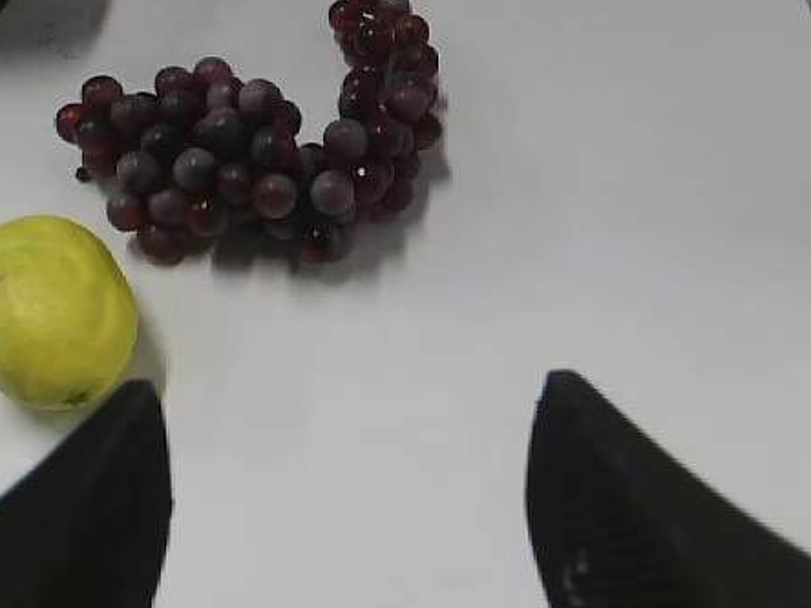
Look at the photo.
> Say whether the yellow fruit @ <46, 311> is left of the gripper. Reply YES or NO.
YES.
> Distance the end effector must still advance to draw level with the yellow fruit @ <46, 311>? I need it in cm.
18.5 centimeters or so.
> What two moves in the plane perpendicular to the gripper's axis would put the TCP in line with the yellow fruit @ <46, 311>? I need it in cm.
You'd move 10.5 centimeters left and 7.3 centimeters down.
